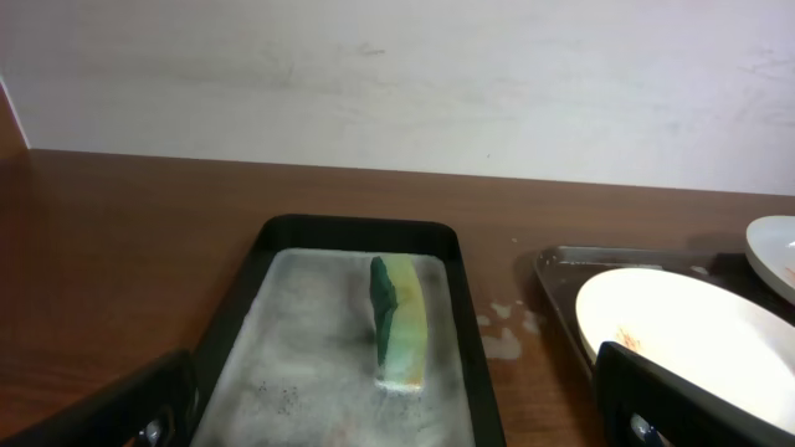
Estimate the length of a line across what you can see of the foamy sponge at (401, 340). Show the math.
Physical size ≈ 10.1 cm
Edges: (392, 255), (407, 388)
Apparent size = √((407 − 392)² + (388 − 255)²) = 134 px
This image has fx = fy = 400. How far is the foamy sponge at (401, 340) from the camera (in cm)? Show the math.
Distance = focal length × physical size ÷ apparent size = 400 × 10.1 ÷ 134 = 30.1 cm
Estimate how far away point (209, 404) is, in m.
0.26
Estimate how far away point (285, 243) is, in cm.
40.8
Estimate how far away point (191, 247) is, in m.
0.41
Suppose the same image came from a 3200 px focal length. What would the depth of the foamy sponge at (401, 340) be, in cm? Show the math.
Distance = focal length × physical size ÷ apparent size = 3200 × 10.1 ÷ 134 = 241.2 cm
